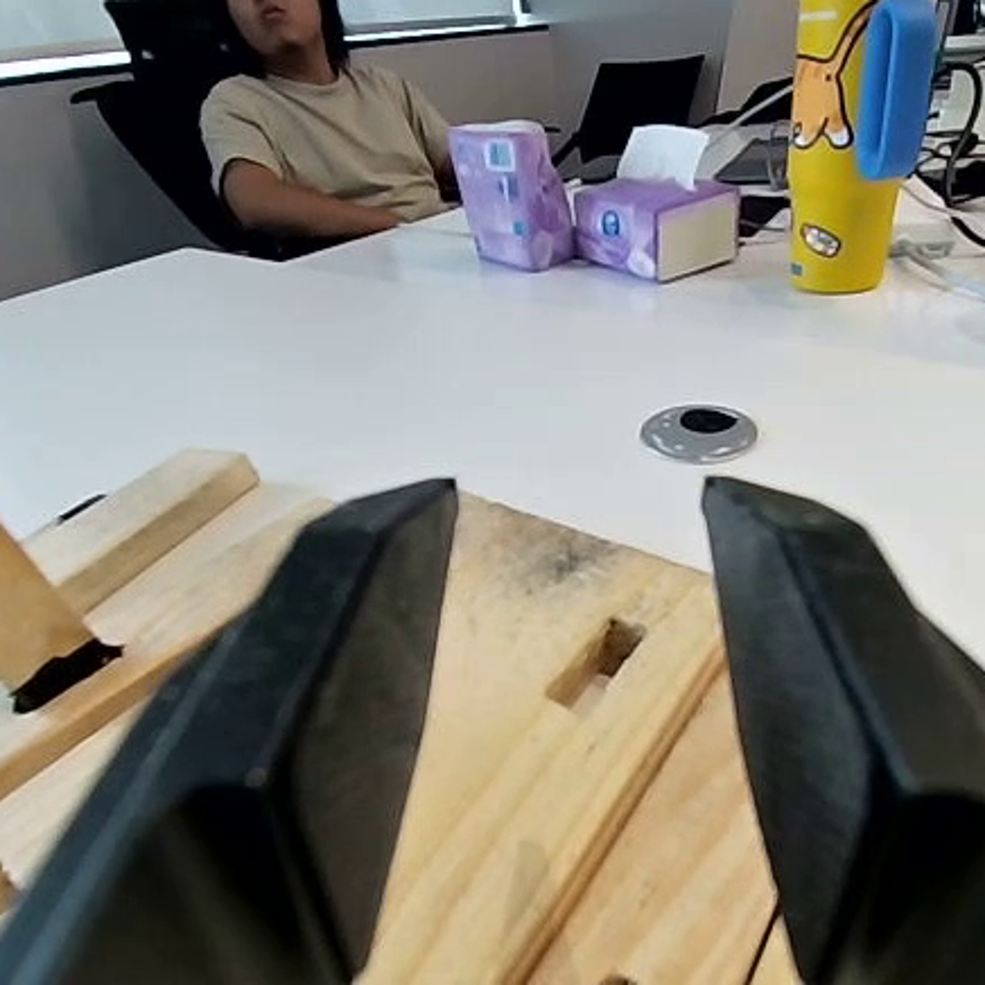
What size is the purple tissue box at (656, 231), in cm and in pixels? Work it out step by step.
Real span ≈ 14.3 cm
Opposite edges: (577, 231), (737, 231)
Span in pixels = 737 - 577 = 160 px
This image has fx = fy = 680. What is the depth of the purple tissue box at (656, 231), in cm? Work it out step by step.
Distance from the camera = focal length * real span / span in pixels = 680 * 14.3 / 160 = 60.8 cm
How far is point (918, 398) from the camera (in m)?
0.36
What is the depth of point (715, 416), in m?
0.35
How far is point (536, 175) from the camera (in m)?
0.60
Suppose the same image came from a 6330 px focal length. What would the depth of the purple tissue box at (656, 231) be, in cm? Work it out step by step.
Distance from the camera = focal length * real span / span in pixels = 6330 * 14.3 / 160 = 565.7 cm
